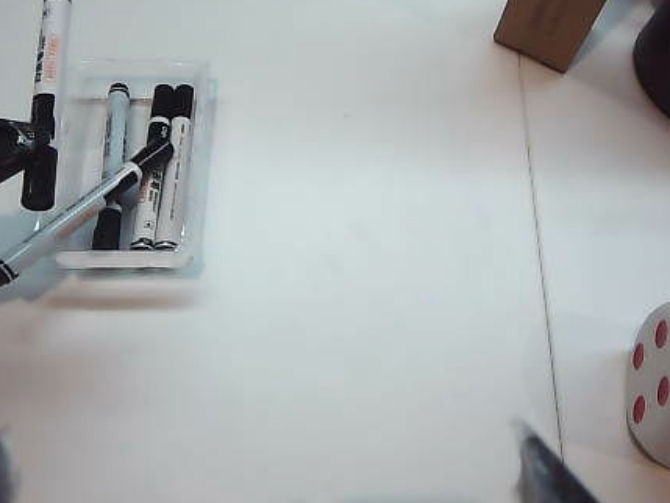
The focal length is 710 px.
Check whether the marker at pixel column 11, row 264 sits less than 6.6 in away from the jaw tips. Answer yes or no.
No
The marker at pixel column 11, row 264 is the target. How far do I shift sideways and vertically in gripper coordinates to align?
Left: 7.1 in, down: 7.1 in
